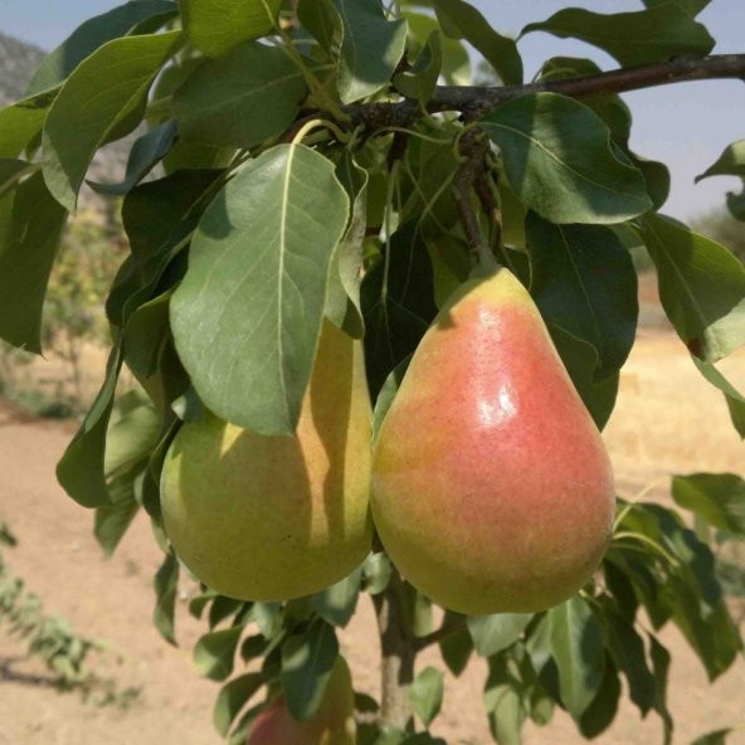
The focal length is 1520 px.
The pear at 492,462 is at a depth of 42.6 centimeters.
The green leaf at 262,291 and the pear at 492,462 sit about 8.1 centimeters from each other.
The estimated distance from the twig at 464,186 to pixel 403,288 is 6.3 centimeters.
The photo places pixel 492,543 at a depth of 42.2 centimeters.
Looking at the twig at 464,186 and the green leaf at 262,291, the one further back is the twig.
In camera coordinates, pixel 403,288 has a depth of 55.0 centimeters.
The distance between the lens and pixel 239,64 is 48.4 centimeters.
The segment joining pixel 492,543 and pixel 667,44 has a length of 20.8 centimeters.
